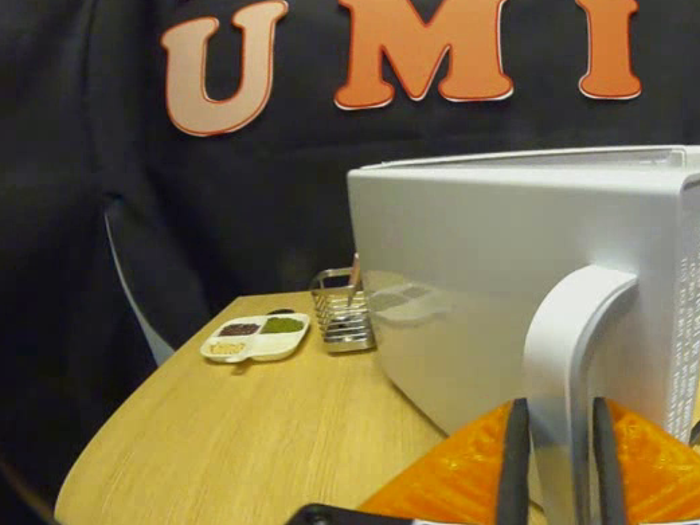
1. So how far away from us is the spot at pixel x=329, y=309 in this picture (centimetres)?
59.5 cm
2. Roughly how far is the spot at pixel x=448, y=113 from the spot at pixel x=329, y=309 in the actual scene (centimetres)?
50.1 cm
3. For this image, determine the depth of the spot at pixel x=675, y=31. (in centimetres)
65.5 cm
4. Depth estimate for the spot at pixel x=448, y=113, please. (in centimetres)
79.6 cm
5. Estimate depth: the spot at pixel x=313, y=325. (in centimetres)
68.3 cm
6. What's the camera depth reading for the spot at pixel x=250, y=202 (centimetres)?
90.2 cm
